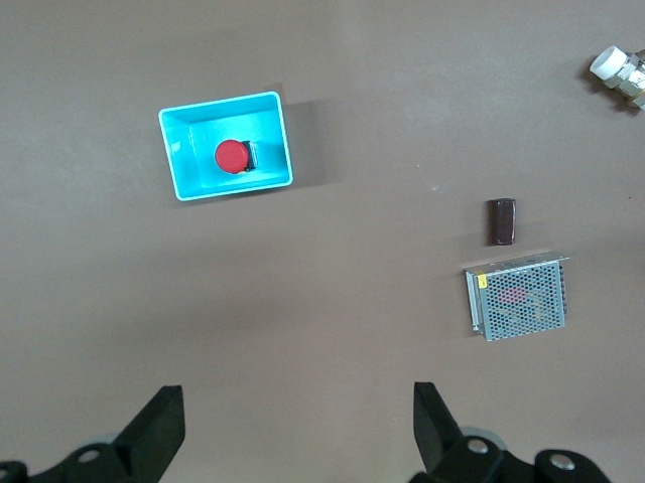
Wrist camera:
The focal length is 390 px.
Along the gripper's forward direction, how far do the fingertips have left to the red button @ (232, 156), in m? No need to be exact. Number only.
0.30
How far above or below the gripper's pointing line is the red button @ (232, 156) in the wrist camera image, in m? No need to be exact.
0.14 up
How far left or right should I steer the arm to line up with the red button @ (232, 156), in m? No need to be exact.
0.10 to the left
